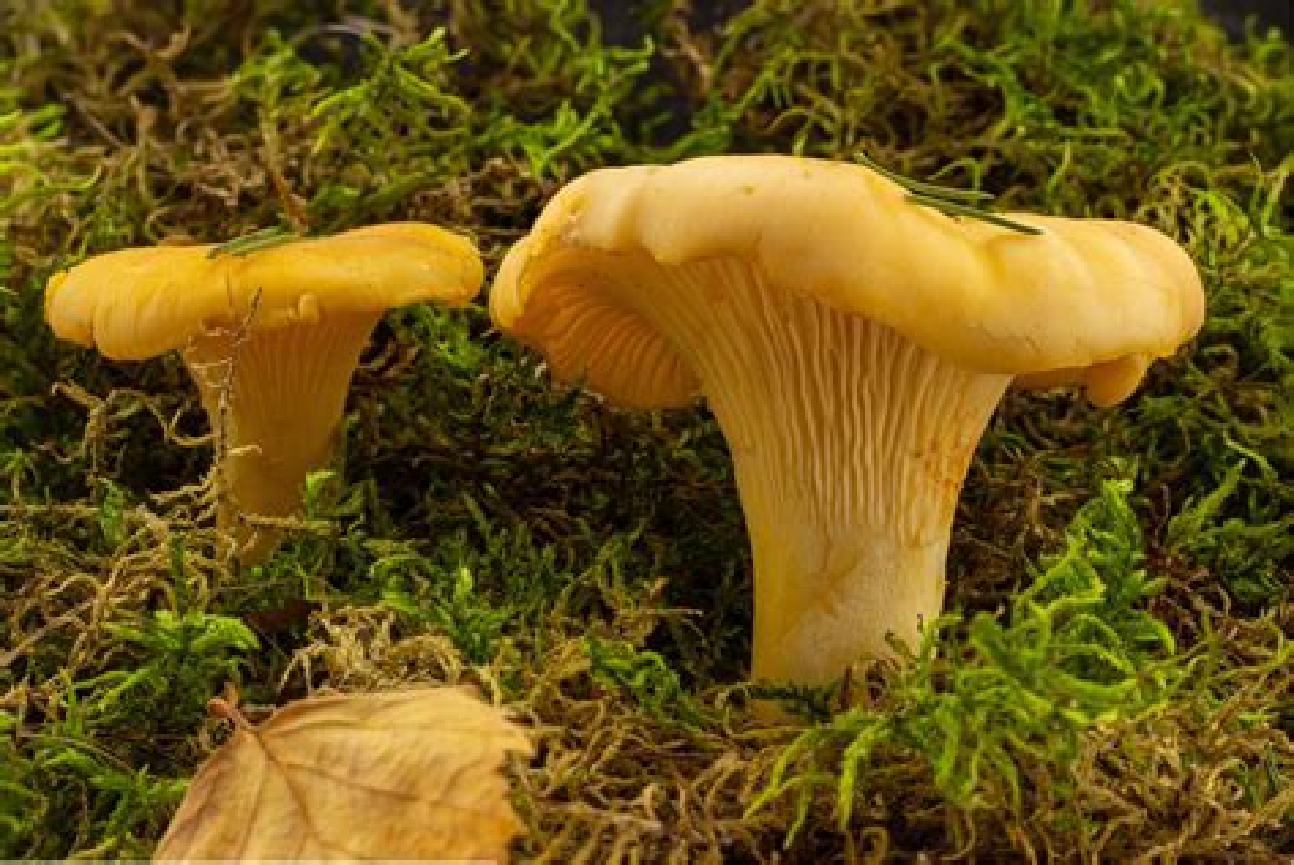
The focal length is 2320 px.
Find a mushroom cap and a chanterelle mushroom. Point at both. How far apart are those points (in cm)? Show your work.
Mushroom cap: pixel (844, 271), depth: about 21.4 cm
Chanterelle mushroom: pixel (834, 358), depth: about 23.8 cm
Difference in the image plane: about 0.7 cm
Depth difference = 23.8 - 21.4 = 2.4 cm
Straight-line distance = sqrt(difference in the image plane^2 + depth difference^2) = sqrt(0.7^2 + 2.4^2) = 2.5 cm
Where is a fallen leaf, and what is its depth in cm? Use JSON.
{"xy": [356, 781], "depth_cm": 21.0}
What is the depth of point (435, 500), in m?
0.28
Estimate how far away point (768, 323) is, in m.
0.24
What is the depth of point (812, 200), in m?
0.21
